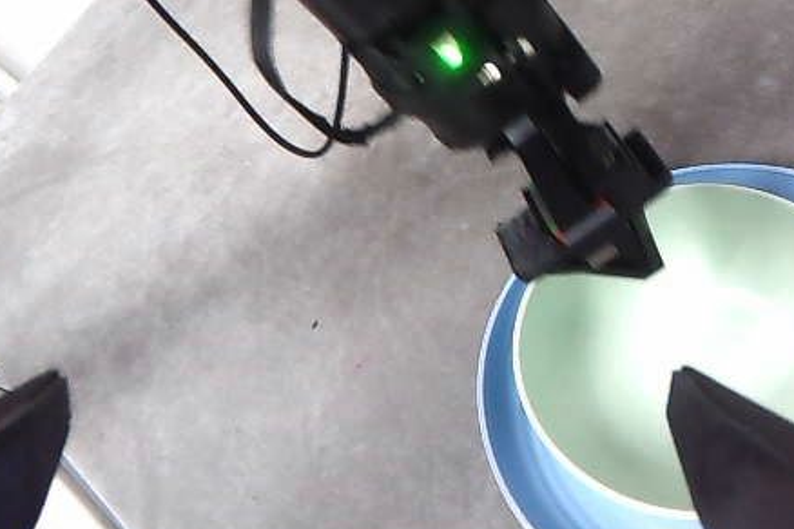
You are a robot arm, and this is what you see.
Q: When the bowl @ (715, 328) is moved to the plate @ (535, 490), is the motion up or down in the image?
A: Down.
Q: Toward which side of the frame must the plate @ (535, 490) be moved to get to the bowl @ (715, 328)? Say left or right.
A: Right.
